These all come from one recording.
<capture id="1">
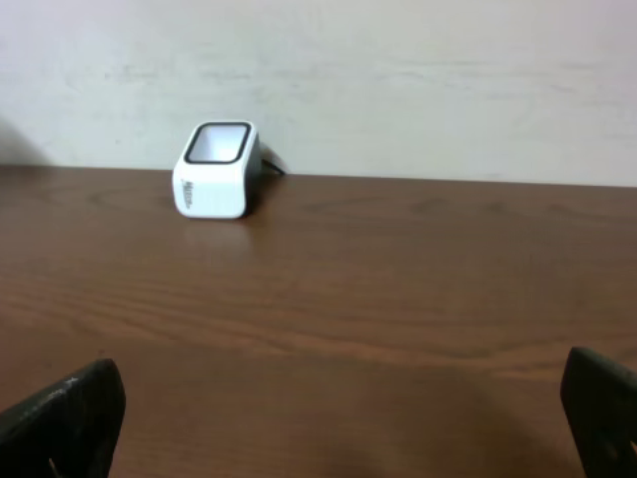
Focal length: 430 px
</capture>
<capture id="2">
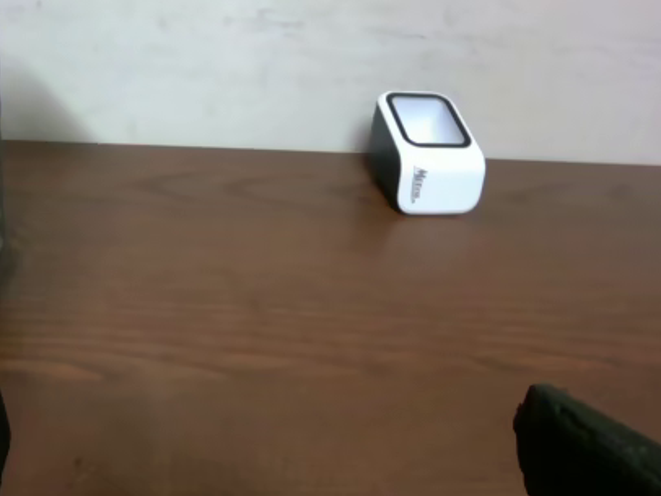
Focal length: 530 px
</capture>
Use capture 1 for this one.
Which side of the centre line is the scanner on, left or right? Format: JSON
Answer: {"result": "left"}
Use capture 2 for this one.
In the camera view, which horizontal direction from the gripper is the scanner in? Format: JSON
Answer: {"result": "right"}
